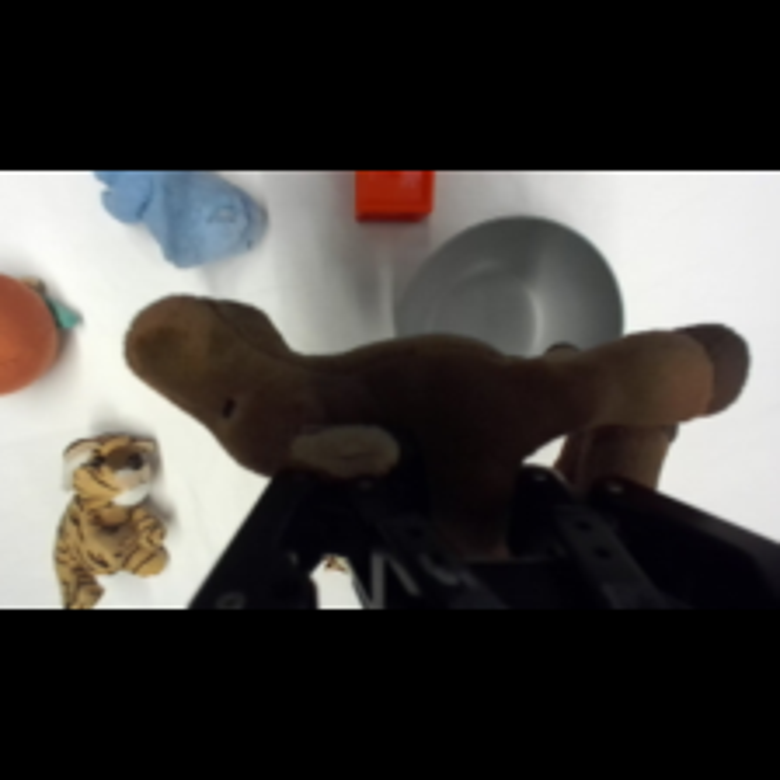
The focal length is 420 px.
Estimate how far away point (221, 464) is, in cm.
39.5
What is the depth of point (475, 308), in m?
0.368
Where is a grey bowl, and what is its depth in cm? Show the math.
Position in the image: (520, 287)
Edges: (412, 287), (618, 287)
Span in the image = 618 - 412 = 206 px
Physical span ≈ 16.1 cm
Distance = focal length * physical span / span in the image = 420 * 16.1 / 206 = 32.8 cm
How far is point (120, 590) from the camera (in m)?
0.419
